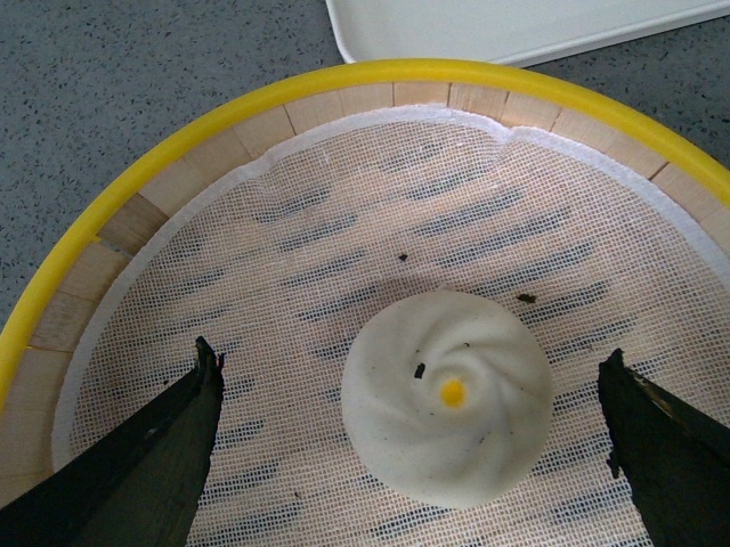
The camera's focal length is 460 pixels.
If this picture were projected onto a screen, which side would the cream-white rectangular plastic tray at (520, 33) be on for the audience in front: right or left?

right

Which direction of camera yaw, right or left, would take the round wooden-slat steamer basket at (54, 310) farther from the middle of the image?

right

